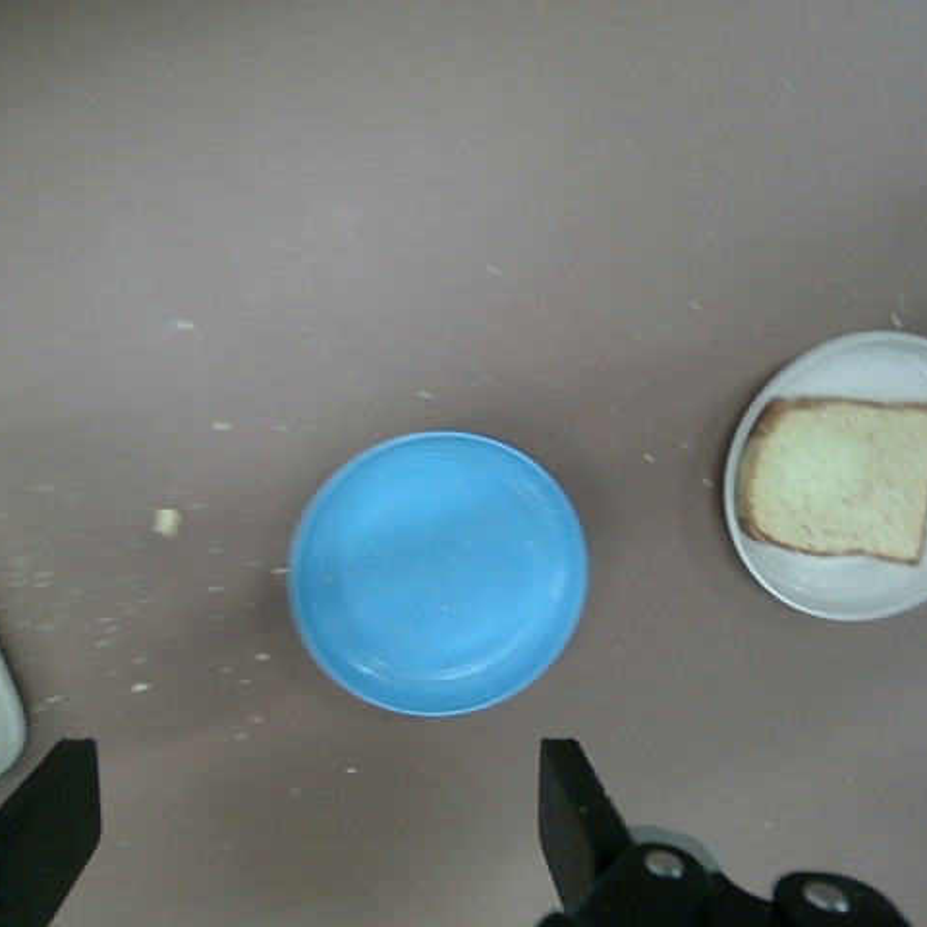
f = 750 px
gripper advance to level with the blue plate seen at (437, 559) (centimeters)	35.2
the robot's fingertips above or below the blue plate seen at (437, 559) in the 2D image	below
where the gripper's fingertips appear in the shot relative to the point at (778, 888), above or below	above
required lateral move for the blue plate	right
